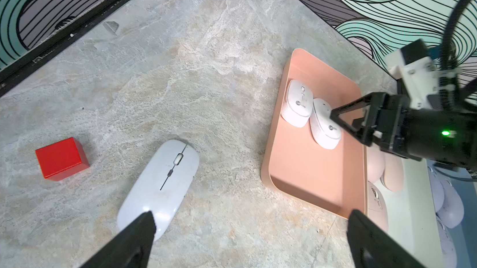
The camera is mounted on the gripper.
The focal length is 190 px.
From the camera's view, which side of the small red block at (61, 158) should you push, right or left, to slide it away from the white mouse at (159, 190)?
Right
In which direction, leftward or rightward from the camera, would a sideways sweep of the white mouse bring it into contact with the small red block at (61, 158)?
Leftward
